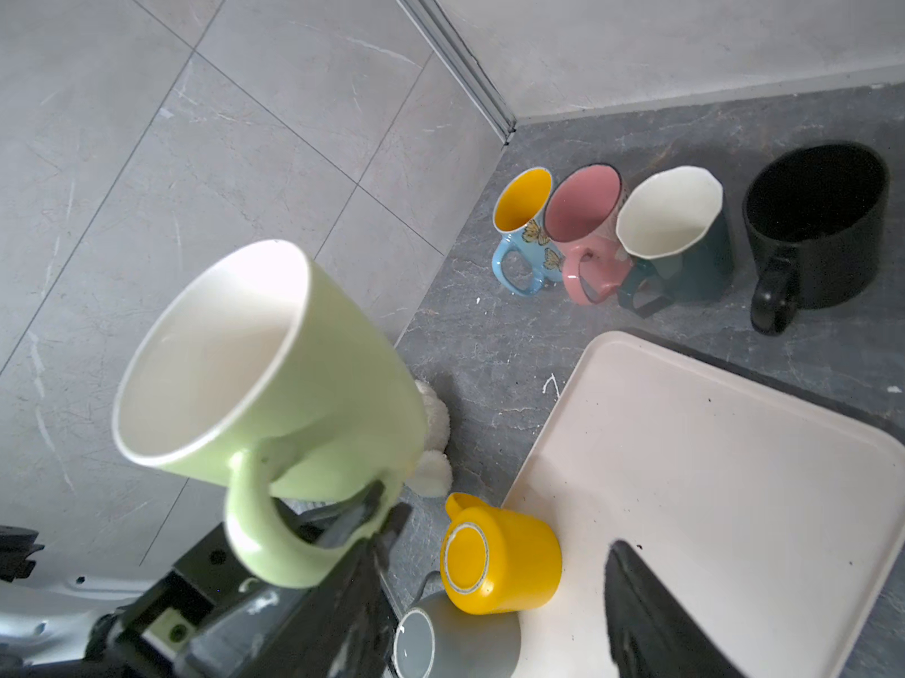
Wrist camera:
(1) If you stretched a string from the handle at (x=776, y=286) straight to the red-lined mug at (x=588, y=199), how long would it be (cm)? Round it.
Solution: 20 centimetres
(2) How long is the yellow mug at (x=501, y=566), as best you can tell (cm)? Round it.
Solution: 12 centimetres
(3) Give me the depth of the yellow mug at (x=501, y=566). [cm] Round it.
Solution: 31 centimetres
